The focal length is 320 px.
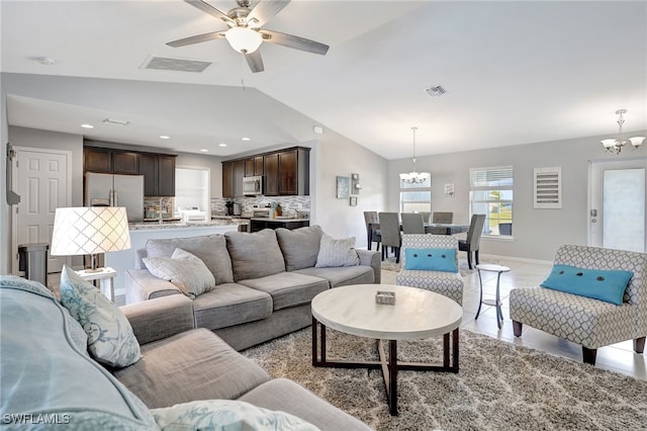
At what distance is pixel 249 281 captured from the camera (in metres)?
3.01

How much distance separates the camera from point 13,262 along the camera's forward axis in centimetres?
488

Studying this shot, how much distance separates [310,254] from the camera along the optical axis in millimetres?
3703

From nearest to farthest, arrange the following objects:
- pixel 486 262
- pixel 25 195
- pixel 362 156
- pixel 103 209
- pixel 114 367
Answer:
pixel 114 367 → pixel 103 209 → pixel 25 195 → pixel 486 262 → pixel 362 156

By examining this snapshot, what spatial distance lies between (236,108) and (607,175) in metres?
6.47

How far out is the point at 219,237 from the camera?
3.19 m

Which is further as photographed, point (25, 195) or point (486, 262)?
point (486, 262)

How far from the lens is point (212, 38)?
8.23ft

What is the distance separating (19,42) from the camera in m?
2.77

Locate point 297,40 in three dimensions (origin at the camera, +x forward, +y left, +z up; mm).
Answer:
(2543, 203, 1375)

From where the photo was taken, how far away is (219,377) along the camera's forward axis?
1412mm

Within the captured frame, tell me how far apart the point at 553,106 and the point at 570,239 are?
2.57m

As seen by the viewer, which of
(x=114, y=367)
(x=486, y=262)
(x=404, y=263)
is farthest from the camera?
(x=486, y=262)

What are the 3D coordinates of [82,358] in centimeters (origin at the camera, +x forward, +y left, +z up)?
(67, 50, -30)

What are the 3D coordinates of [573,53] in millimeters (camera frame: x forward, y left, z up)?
(3627, -2814, 1825)

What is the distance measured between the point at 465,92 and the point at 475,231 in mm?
2309

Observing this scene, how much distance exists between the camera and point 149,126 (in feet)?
16.6

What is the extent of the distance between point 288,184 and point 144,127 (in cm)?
271

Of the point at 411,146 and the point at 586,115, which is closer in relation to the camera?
the point at 586,115

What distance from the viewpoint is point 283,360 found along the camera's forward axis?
2.38 m

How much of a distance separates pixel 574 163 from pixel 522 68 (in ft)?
9.61

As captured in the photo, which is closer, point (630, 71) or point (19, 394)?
point (19, 394)

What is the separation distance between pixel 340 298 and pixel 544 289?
6.04ft
